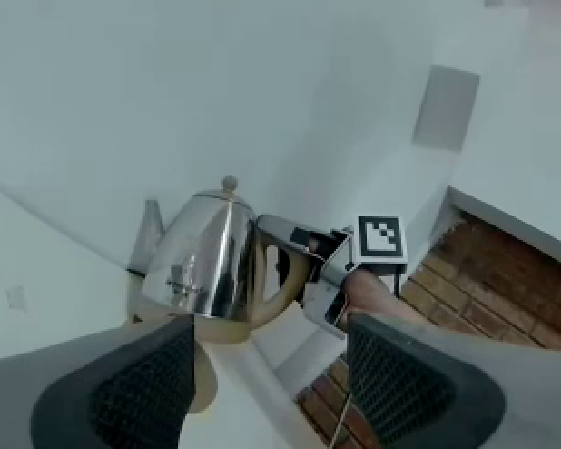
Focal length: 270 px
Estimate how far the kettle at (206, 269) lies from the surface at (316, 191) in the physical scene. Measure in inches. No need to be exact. 14
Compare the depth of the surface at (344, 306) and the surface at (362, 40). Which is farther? surface at (362, 40)
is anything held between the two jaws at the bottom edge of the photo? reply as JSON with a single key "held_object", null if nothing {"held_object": null}
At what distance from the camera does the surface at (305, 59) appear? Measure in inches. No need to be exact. 17
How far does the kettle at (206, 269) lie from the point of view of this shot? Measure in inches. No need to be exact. 13
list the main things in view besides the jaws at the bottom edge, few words metal kettle, another gripper with a square marker, brick-patterned surface, white surfaces
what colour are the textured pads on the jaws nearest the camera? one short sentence The textured pads are black.
